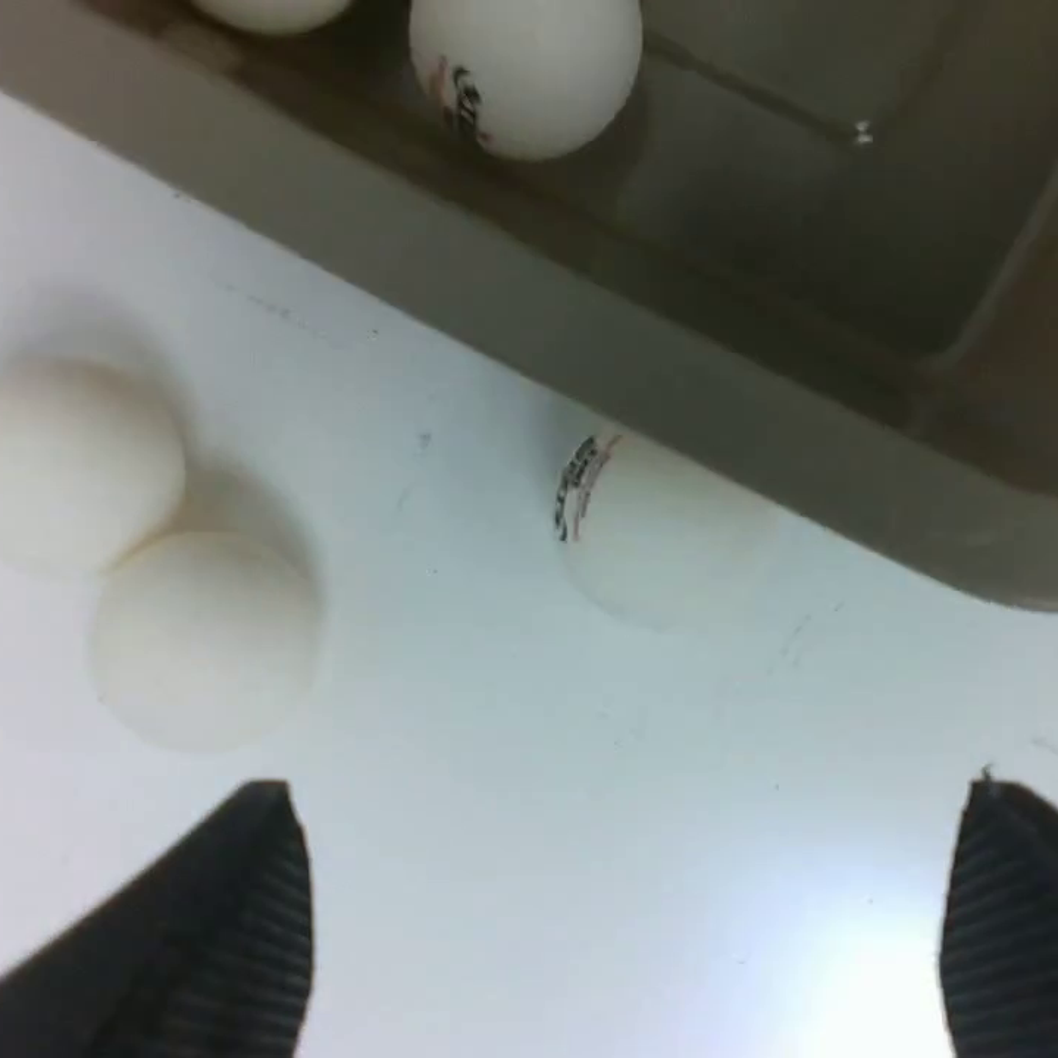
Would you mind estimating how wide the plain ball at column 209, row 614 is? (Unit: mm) 39 millimeters
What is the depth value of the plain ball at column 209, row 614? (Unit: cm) 22.7 centimeters
